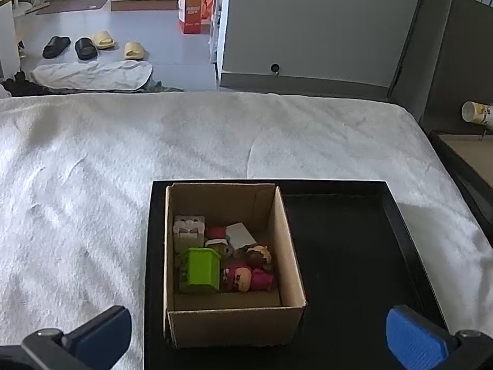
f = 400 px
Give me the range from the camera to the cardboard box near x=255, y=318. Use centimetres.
42 centimetres

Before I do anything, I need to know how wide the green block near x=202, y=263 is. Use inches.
2 inches

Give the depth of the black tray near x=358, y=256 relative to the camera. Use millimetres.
610 millimetres

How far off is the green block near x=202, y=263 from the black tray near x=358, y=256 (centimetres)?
25 centimetres

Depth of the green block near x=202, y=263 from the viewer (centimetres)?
50 centimetres

